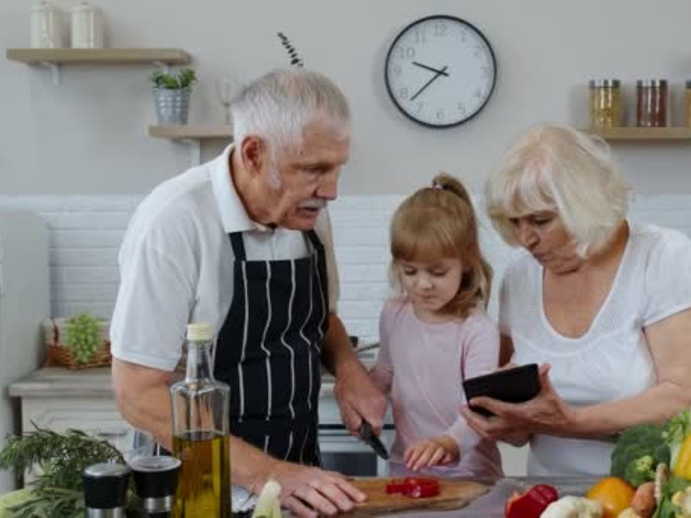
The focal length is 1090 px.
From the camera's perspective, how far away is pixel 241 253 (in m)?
2.18

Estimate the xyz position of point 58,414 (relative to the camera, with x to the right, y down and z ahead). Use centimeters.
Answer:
(-99, 53, 378)

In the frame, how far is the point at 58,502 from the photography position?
4.74 feet

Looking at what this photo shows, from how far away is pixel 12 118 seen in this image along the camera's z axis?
441 cm

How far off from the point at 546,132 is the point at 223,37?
2365 millimetres

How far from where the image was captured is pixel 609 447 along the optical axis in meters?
2.23

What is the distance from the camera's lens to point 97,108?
14.5ft

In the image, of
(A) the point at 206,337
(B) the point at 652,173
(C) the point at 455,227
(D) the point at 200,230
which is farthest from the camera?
(B) the point at 652,173

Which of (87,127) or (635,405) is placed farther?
(87,127)

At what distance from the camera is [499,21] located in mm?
4310

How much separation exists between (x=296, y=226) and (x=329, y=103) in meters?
0.26

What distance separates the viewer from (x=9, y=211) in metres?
4.04

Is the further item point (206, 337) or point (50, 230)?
point (50, 230)

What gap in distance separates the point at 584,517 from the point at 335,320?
3.75 feet

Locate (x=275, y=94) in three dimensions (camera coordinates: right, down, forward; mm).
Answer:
(-133, -310, 2060)

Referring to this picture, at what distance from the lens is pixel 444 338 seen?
8.47 feet

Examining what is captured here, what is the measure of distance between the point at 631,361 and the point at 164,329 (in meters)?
0.94

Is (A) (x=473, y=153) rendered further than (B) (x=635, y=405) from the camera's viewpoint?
Yes

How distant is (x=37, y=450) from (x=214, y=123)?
295 centimetres

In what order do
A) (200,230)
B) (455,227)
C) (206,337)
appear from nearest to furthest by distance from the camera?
1. (206,337)
2. (200,230)
3. (455,227)

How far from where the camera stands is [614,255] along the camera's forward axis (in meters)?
2.30

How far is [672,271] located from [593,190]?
23cm

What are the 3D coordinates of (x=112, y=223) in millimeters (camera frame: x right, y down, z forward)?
(-933, -143, 4405)
